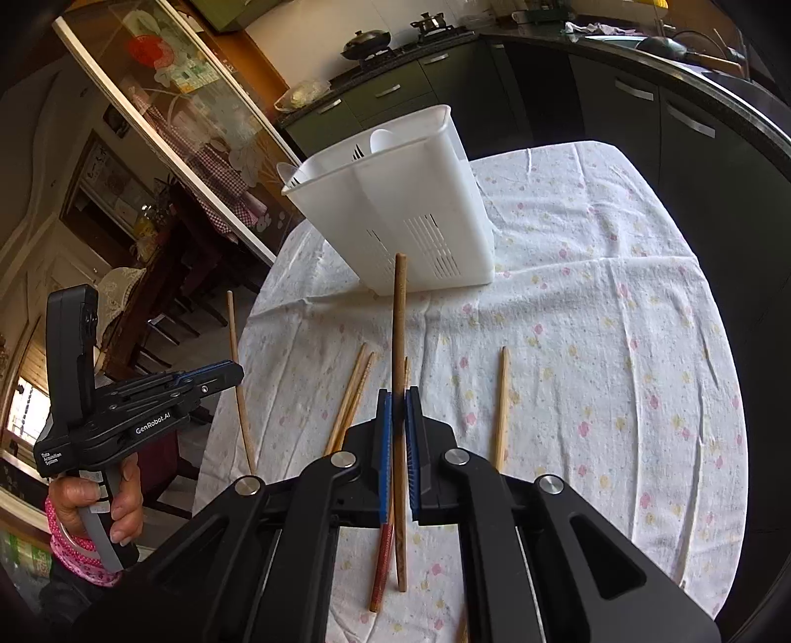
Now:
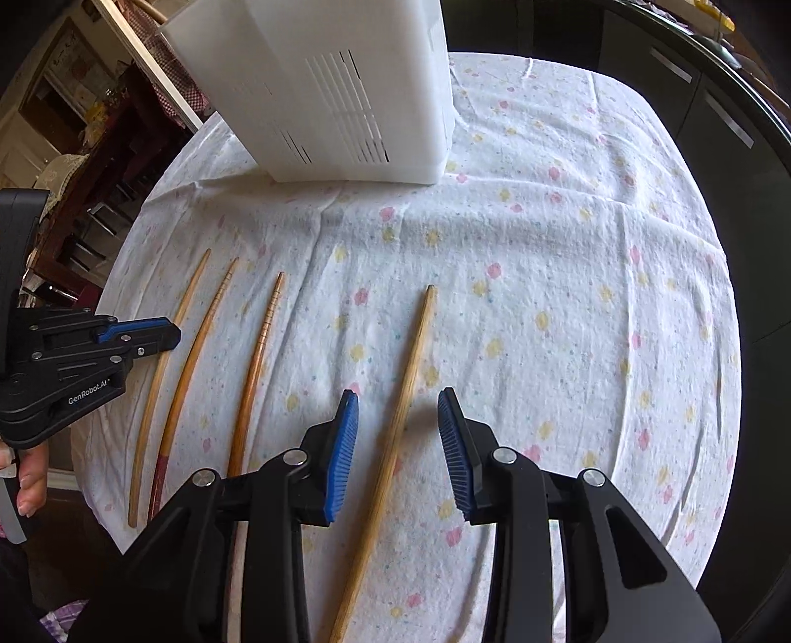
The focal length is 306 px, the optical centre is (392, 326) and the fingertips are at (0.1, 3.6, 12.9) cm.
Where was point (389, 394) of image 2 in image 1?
[493, 414]
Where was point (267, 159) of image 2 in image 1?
[373, 281]
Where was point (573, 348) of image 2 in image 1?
[594, 361]
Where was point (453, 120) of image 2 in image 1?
[491, 231]
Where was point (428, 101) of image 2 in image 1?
[478, 235]
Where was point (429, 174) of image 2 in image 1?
[486, 278]
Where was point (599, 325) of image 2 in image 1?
[608, 343]
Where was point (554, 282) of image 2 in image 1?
[575, 326]
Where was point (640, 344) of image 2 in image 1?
[637, 345]
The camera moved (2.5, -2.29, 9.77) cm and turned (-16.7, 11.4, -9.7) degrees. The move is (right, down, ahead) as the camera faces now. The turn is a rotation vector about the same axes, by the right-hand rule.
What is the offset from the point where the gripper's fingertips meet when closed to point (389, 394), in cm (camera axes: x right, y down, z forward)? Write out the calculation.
In image 1: (493, 414)
Lens distortion: too large to triangulate
Depth ≈ 13.5 cm
Right of the camera = (x − centre x) × depth ÷ focal length = (389 − 392) × 13.5 ÷ 306 = -0.1 cm
Down from the camera = (y − centre y) × depth ÷ focal length = (394 − 326) × 13.5 ÷ 306 = 3.0 cm
Offset = (right, down, depth) − fingertips = (-0.1, 3.0, 13.5) − (0.1, 3.6, 12.9) = (-0.2, -0.6, 0.6) cm
Between the fingers? maybe
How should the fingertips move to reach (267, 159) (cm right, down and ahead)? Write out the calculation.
In image 1: (373, 281)
Lens distortion: too large to triangulate
Depth ≈ 17.7 cm
Right of the camera ≈ -8.8 cm
Down from the camera ≈ -11.7 cm
Offset = (right, down, depth) − fingertips = (-8.8, -11.7, 17.7) − (0.1, 3.6, 12.9) = (-8.9, -15.3, 4.8) cm
Between the fingers? no
